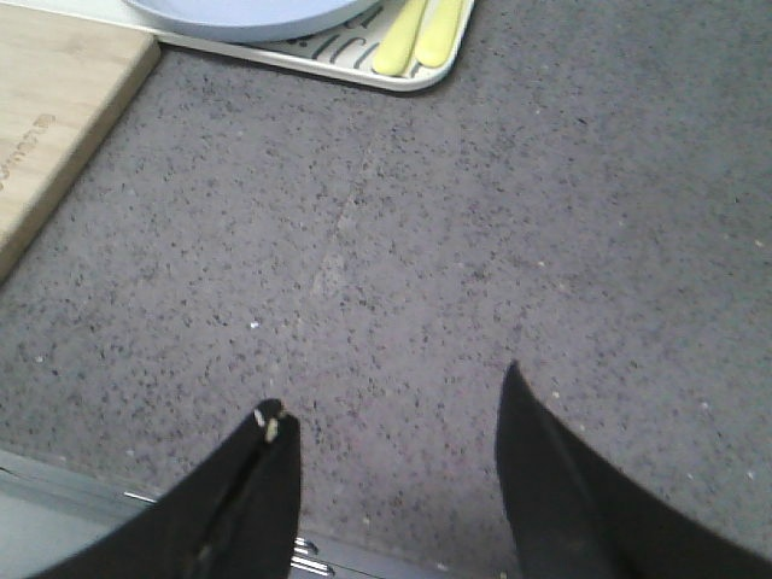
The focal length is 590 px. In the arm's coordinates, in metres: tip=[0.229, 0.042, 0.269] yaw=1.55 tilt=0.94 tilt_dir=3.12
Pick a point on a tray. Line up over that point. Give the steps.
Tray: pixel (363, 66)
Going straight down, the gripper lands at: (399, 559)
Offset right in the image ≈ -0.016 m
Offset up in the image ≈ 0.286 m
Image right, in the arm's axes = (cos(yaw), sin(yaw)) = (cos(1.55), sin(1.55)) = (0.021, 1.000)
Image up, in the arm's axes = (-sin(yaw), cos(yaw)) = (-1.000, 0.021)
Move = offset right · image right + offset up · image up = -0.016 · (0.021, 1.000) + 0.286 · (-1.000, 0.021) = (-0.286, -0.010) m
New position = tip + move = (0.229, 0.042) + (-0.286, -0.010) = (-0.057, 0.032) m
Distance to move = √((-0.286)² + (-0.010)²) = 0.286 m
Lined up already (within 0.02 m)? 0.286 ≥ 0.02, so no
